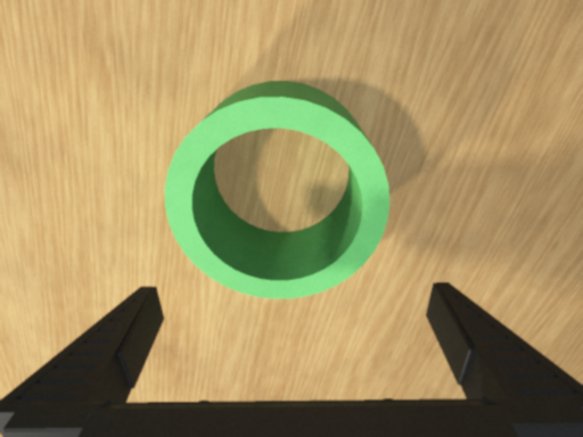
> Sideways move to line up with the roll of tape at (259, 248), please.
Left 1.9 centimetres.
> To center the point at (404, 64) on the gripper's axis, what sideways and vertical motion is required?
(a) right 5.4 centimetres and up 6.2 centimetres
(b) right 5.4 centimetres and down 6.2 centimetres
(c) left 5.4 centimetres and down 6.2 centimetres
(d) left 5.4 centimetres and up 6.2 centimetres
(a)
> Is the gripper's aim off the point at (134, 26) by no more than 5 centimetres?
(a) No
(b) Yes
(a)
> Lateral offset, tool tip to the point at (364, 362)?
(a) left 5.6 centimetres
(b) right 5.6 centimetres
(b)
